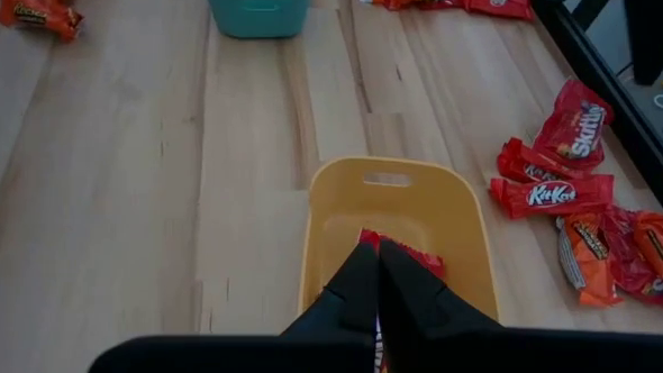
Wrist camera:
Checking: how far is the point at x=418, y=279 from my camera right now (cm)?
around 7.8 cm
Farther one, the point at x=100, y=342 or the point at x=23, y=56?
the point at x=23, y=56
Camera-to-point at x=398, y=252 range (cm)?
around 9.6 cm
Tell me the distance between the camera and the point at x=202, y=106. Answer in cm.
around 31.5 cm
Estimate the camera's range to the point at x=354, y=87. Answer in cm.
around 34.9 cm
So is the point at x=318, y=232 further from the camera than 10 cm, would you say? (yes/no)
yes
